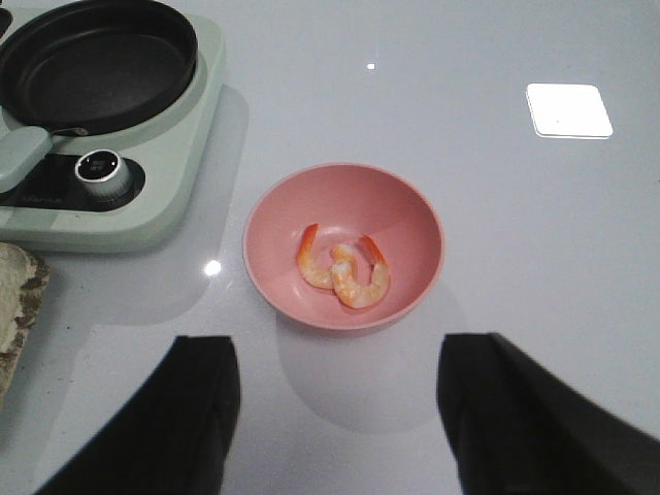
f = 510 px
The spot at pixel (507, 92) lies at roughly 51.0 centimeters from the camera.
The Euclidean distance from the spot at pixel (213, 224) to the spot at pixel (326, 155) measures 12.2 centimeters.
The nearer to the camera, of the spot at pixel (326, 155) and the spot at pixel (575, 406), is the spot at pixel (575, 406).
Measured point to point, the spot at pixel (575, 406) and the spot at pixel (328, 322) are 28.3 centimeters apart.
